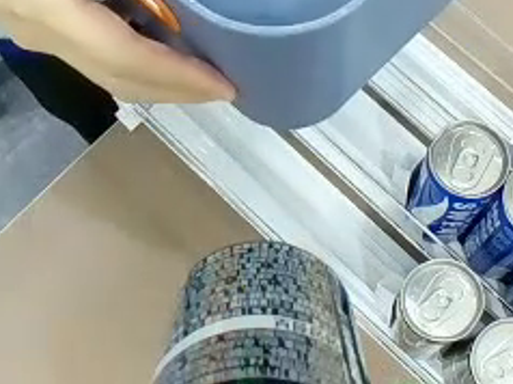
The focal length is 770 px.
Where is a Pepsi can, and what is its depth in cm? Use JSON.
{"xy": [462, 171], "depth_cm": 47.2}
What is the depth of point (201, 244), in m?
0.61
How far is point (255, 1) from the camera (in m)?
0.38
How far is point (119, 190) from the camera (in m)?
0.63
